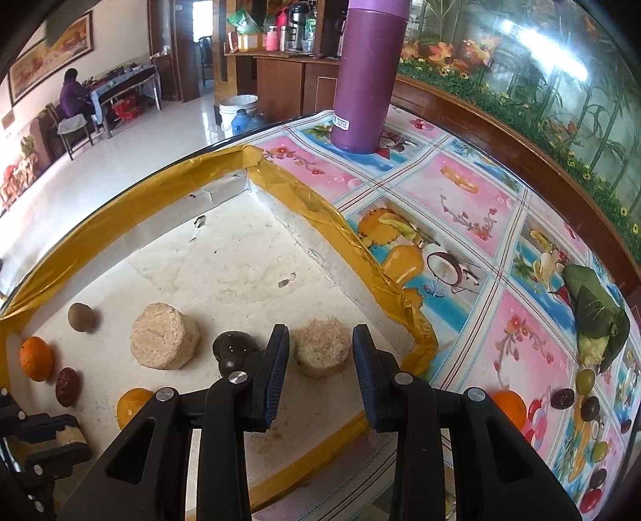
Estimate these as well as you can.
Q1. which is deeper the dark fruit at pixel (234, 353) or the purple flask at pixel (369, 80)
A1. the purple flask

Q2. The short tan chunk at pixel (321, 352) — depth, in mm? Roughly is fine. Write numbers in words.
A2. one hundred seventeen millimetres

Q3. Which is nearer to us in this shot, the point at (318, 172) or the point at (260, 262)?
A3. the point at (260, 262)

Q4. How much is the distance from the dark fruit at pixel (234, 353) to the short tan chunk at pixel (321, 352), in mm? Roughly is fine. Write numbers in words.
A4. forty-three millimetres

Q5. Find the distance between the point at (228, 68) and the camera. Use mm. Roughly is fine. Write numbers in words.
A5. one thousand three hundred fifty-five millimetres

